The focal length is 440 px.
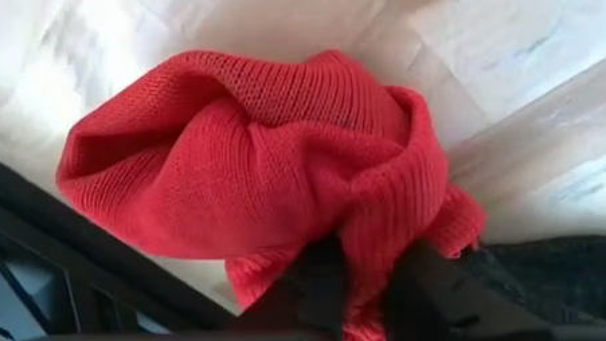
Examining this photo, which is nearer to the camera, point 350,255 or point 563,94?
point 350,255

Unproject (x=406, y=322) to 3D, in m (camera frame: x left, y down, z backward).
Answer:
(-0.018, 0.026, -0.075)

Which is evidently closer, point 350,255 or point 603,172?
point 350,255

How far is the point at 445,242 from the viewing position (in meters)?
0.10

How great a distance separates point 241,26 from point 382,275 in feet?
0.21

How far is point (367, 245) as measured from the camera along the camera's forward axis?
0.08 metres

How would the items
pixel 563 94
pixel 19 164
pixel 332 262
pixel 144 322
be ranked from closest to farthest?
1. pixel 332 262
2. pixel 563 94
3. pixel 19 164
4. pixel 144 322

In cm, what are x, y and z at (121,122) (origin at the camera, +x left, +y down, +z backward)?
(3.9, -1.0, -9.4)

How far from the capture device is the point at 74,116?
0.12m

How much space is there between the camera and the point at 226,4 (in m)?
0.10

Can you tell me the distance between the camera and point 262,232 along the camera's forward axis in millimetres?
88

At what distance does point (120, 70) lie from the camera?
0.373 ft

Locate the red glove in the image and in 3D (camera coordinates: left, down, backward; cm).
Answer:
(370,230), at (-1.3, 1.1, -8.2)

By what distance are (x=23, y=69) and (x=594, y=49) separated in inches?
5.62

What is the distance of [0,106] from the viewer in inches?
4.93

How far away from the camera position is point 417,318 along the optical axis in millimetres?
69

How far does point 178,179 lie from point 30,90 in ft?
0.21

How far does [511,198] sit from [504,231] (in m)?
0.01
